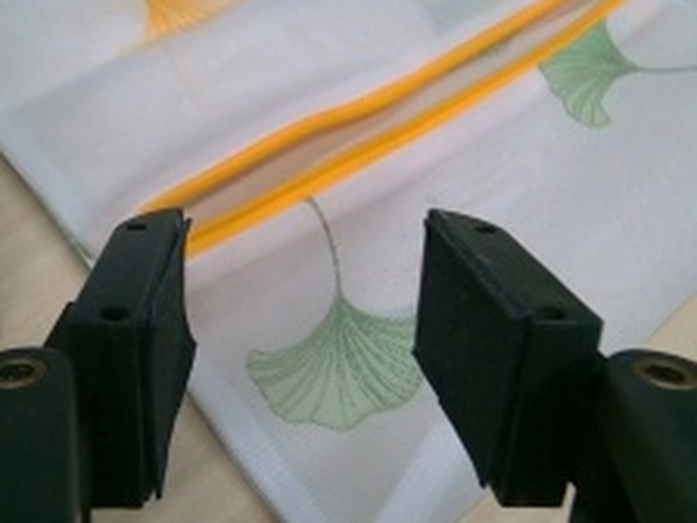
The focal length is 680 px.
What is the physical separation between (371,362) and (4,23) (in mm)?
158

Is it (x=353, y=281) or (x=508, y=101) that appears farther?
(x=508, y=101)

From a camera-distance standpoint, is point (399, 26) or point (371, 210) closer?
point (371, 210)

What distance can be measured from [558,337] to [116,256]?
58mm

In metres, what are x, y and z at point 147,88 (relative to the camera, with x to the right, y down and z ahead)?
(-0.062, -0.053, 0.202)

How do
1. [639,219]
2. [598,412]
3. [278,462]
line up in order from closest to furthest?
[598,412] < [278,462] < [639,219]

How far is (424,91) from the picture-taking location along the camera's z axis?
22.0 cm

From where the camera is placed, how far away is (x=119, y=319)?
7.9 cm

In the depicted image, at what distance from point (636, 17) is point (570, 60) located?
0.118ft

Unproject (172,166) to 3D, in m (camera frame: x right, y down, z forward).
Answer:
(-0.051, -0.027, 0.190)

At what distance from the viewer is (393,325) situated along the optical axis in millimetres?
180

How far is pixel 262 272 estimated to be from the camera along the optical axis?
17.9cm

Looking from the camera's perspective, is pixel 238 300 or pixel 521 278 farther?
pixel 238 300

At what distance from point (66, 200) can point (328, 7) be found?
11.1 cm

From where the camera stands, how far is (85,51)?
205 mm

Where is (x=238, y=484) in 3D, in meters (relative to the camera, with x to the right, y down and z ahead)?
(-0.026, 0.052, 0.155)

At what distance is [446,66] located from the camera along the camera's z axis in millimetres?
226

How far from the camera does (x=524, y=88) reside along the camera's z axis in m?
0.228

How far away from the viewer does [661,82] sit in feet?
0.782

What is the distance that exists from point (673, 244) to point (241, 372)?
0.132 meters

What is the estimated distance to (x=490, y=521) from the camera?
162mm

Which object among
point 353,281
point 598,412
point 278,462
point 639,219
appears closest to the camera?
point 598,412

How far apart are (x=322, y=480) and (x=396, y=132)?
0.107 meters
